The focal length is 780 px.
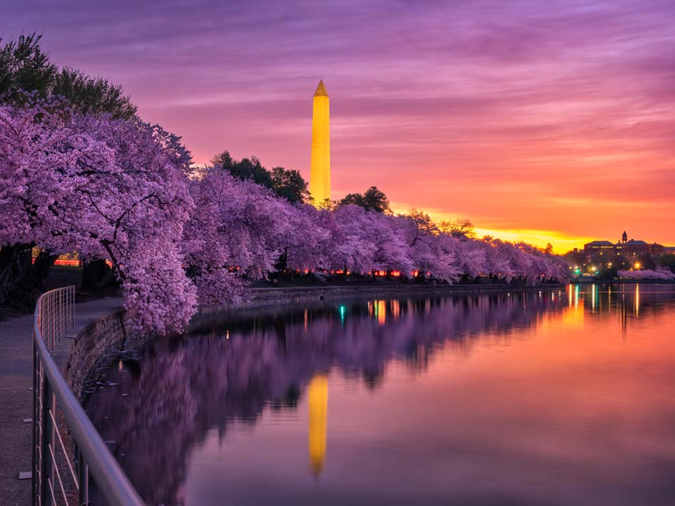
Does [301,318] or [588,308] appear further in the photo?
[588,308]

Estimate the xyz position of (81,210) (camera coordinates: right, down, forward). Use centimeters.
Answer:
(-820, -135, 2510)

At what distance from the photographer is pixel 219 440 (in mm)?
16890

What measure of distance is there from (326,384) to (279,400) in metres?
3.20

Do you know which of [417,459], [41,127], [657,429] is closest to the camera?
[417,459]

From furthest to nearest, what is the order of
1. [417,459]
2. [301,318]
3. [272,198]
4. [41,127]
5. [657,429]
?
[272,198] → [301,318] → [41,127] → [657,429] → [417,459]

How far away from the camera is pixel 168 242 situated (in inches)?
1055

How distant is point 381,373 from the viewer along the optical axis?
27.8 m

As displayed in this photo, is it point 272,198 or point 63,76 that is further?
point 272,198

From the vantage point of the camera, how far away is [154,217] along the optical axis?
2618 cm

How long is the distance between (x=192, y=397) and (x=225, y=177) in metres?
33.3

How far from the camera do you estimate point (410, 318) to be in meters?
52.0

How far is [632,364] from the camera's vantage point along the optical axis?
3091cm

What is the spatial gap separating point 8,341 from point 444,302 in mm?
57389

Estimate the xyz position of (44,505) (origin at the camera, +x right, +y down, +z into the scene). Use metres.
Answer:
(-1.70, 1.46, 4.53)

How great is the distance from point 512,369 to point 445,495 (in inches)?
655

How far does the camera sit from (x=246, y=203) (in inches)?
1878

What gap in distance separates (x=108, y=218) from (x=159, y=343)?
8.87m

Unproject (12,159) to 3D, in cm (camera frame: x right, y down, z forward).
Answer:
(-944, -270, 2278)

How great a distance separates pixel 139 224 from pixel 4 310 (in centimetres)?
722

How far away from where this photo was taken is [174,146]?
35.8 meters

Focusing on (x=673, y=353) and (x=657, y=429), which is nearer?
(x=657, y=429)

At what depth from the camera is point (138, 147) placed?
3329cm
